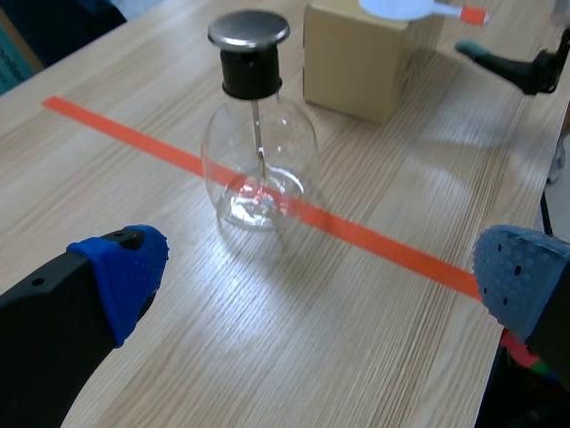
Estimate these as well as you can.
1. What's the range from the camera to the flask at (259, 149)? A rough figure will do.
28cm
2. What's the range from the camera to the box at (352, 61)? A rough figure will do.
38cm
3. What's the range from the camera to the spot at (468, 144)? A rough figure will do.
38cm
